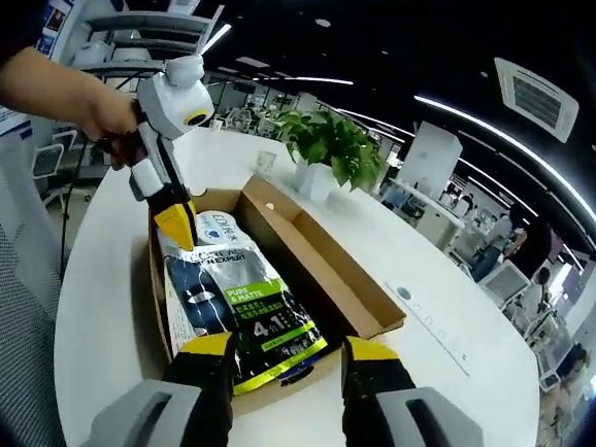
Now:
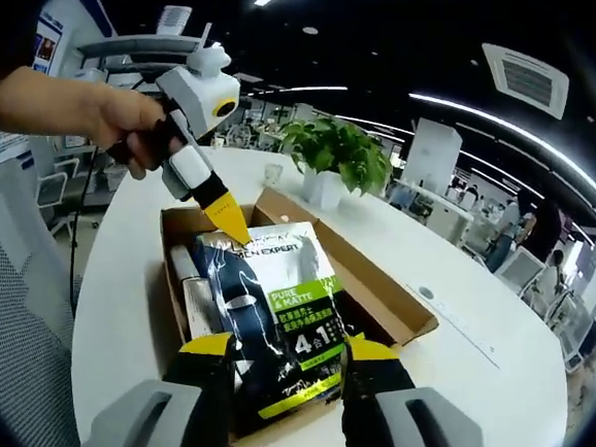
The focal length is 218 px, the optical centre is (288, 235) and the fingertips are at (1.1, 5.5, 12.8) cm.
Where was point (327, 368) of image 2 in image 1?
[287, 349]
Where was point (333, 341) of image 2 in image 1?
[288, 327]
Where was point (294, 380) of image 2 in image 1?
[257, 359]
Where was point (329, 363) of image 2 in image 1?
[288, 344]
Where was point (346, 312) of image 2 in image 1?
[313, 304]
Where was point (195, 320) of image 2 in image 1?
[172, 296]
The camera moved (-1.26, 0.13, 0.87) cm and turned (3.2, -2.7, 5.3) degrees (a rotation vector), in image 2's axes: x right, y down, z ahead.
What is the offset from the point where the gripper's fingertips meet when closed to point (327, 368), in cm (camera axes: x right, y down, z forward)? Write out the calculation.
Match in image 1: (287, 349)
Lens distortion: too large to triangulate
Estimated depth ≈ 14.7 cm
Right of the camera ≈ 3.1 cm
Down from the camera ≈ 10.4 cm
Offset = (right, down, depth) - fingertips = (3.1, 10.4, 14.7) - (1.1, 5.5, 12.8) = (2.0, 4.9, 1.9) cm
Between the fingers? no
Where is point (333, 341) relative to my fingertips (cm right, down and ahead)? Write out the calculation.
Match in image 1: (288, 327)
Lens distortion: too large to triangulate
Estimated depth ≈ 16.3 cm
Right of the camera ≈ 3.7 cm
Down from the camera ≈ 8.8 cm
Offset = (right, down, depth) - fingertips = (3.7, 8.8, 16.3) - (1.1, 5.5, 12.8) = (2.6, 3.3, 3.5) cm
Between the fingers? no
